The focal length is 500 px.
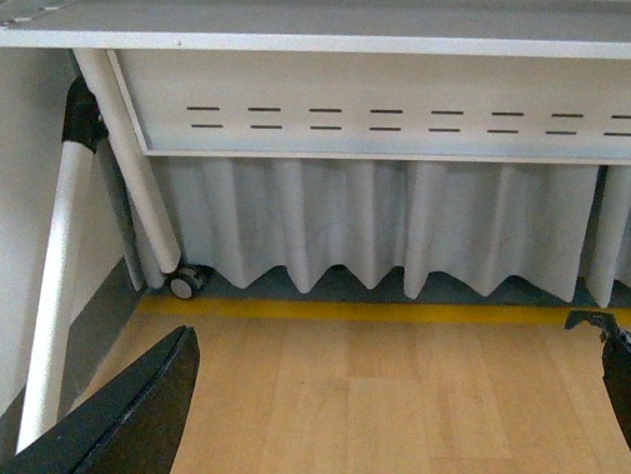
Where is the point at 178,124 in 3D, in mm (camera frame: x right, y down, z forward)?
(-201, -166, 741)

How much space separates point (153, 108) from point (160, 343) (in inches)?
27.18

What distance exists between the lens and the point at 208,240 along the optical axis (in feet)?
3.106

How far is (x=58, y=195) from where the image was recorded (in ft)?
2.018

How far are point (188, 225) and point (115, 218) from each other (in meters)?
0.129

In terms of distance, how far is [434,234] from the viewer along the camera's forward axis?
0.886 meters

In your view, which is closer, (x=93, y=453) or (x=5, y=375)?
(x=93, y=453)

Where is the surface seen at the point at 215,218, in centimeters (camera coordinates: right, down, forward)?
(-17.3, -3.3, 88.1)

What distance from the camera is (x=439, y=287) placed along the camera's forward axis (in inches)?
37.57

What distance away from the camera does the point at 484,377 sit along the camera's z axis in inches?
31.75

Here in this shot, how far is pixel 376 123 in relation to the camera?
0.735m

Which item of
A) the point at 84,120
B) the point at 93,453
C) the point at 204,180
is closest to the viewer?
the point at 93,453

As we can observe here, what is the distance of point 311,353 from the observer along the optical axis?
858 mm

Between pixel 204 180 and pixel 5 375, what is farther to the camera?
pixel 204 180

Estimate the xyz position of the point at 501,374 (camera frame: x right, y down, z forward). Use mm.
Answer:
(306, 226, 807)

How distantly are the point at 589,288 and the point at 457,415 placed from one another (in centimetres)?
34.6

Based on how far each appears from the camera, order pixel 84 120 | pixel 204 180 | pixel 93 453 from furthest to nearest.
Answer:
pixel 204 180 → pixel 84 120 → pixel 93 453

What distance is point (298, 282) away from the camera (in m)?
0.932

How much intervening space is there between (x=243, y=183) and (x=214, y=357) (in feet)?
0.977

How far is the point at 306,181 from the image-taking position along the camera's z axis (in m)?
0.844

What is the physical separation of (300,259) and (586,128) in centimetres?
51.0

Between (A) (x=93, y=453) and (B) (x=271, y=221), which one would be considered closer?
(A) (x=93, y=453)

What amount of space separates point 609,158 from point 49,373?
0.825 meters
